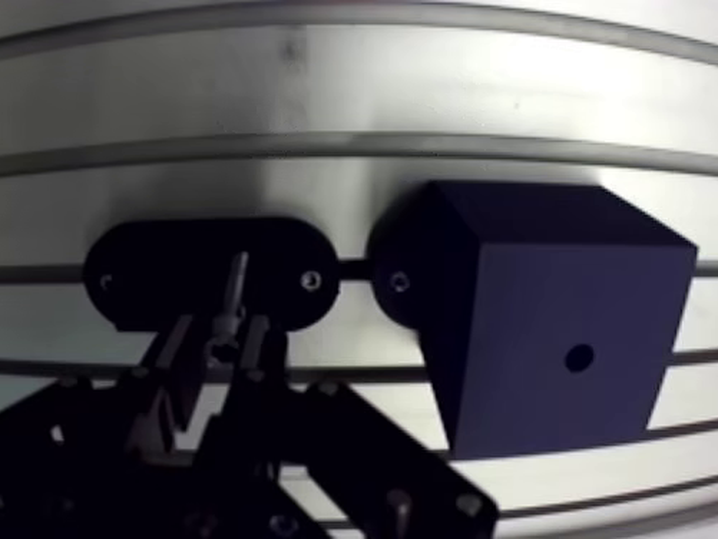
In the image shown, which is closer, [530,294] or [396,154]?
[530,294]

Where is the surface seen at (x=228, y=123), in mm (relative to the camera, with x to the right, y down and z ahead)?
(-48, -54, 194)

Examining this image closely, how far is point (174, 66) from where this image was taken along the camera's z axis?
0.184 meters

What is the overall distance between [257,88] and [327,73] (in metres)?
0.026

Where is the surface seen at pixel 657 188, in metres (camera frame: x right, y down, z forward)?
(0.131, -0.036, 0.213)

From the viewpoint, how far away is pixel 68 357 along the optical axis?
0.228m

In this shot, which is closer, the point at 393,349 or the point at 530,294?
the point at 530,294

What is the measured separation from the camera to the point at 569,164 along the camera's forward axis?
8.20 inches

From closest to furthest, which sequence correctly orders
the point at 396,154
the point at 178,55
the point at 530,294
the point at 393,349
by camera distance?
the point at 530,294
the point at 178,55
the point at 396,154
the point at 393,349

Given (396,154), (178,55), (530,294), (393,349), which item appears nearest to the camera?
(530,294)

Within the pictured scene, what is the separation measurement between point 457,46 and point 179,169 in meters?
0.114

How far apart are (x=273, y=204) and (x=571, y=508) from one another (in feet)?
0.805

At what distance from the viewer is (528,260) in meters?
0.146

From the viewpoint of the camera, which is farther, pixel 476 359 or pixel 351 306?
pixel 351 306

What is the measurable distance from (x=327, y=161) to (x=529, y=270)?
0.091m

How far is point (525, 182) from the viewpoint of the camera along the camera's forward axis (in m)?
0.209

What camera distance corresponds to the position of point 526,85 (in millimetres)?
195

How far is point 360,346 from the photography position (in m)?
0.234

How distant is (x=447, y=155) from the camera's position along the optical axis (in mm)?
209

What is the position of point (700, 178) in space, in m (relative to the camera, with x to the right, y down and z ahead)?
(0.155, -0.042, 0.212)

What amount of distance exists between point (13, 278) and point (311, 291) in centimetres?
14.0

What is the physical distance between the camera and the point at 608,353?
15.9cm

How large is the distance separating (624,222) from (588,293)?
0.034 metres
